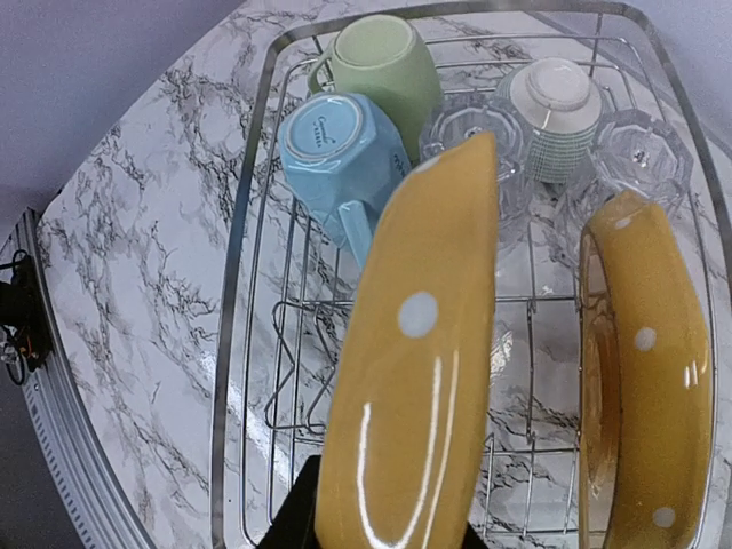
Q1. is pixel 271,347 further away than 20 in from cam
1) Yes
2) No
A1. 2) No

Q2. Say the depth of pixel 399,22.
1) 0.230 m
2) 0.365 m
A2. 1) 0.230 m

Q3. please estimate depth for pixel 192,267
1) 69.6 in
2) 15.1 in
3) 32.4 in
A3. 2) 15.1 in

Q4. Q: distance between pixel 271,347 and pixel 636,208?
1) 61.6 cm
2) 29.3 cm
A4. 2) 29.3 cm

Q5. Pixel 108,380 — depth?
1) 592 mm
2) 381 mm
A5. 2) 381 mm

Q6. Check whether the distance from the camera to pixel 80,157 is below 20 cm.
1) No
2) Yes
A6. 1) No

